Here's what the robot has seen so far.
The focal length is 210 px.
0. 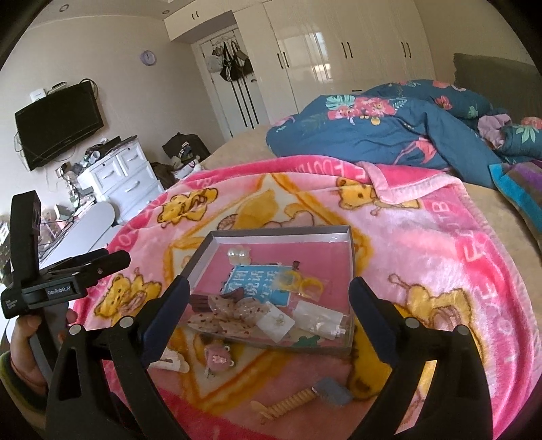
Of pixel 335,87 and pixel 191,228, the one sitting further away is pixel 335,87.
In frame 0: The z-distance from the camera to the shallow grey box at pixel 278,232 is 420 millimetres.
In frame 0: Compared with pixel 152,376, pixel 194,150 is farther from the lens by 1885 millimetres.
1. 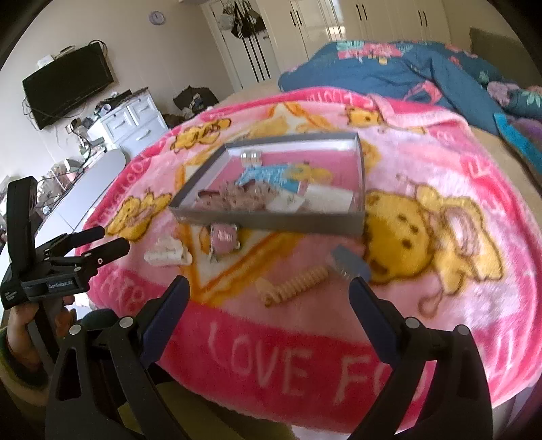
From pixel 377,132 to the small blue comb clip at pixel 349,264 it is 350 millimetres.
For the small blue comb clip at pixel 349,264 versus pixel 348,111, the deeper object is pixel 348,111.
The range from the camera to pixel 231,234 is 264 millimetres.
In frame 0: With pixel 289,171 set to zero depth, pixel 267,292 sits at -299 millimetres.
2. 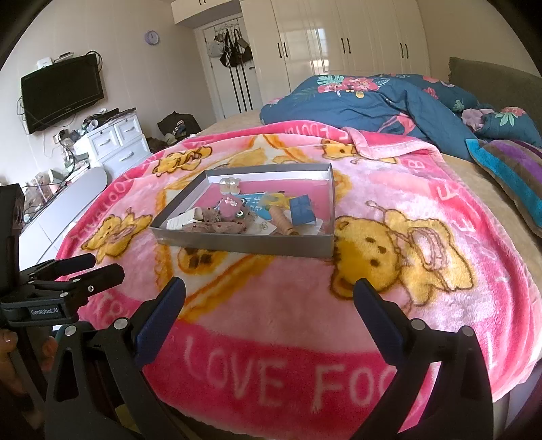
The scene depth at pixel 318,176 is 432 millimetres.
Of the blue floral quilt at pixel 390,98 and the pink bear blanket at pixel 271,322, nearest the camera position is the pink bear blanket.
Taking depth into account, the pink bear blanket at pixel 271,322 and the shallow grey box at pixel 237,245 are 121 millimetres apart.
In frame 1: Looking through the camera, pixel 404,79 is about 417 millimetres away.
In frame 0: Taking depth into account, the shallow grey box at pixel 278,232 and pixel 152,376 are 366 millimetres apart.
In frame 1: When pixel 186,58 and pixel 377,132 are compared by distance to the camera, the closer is pixel 377,132.
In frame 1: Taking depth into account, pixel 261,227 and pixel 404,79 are 624 millimetres apart.
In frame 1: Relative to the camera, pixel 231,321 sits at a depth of 208 millimetres.
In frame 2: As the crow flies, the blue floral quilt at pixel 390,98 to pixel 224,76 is 3239 millimetres.
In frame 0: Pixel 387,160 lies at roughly 525 millimetres from the camera.
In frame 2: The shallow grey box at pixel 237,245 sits 288 millimetres from the camera.
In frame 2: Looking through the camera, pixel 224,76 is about 2766 millimetres away.
